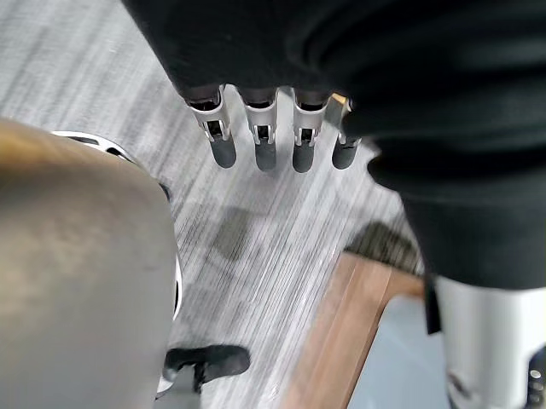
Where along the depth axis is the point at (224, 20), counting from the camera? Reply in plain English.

Looking through the camera, the point at (224, 20) is about 2.5 in away.

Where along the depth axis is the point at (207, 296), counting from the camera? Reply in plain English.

Looking through the camera, the point at (207, 296) is about 21.3 in away.

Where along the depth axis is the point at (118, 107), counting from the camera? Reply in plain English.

Looking through the camera, the point at (118, 107) is about 19.2 in away.

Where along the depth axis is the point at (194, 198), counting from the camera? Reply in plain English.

Looking through the camera, the point at (194, 198) is about 20.9 in away.

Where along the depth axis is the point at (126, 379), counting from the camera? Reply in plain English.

Looking through the camera, the point at (126, 379) is about 4.2 in away.

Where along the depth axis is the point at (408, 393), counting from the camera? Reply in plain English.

Looking through the camera, the point at (408, 393) is about 14.7 in away.

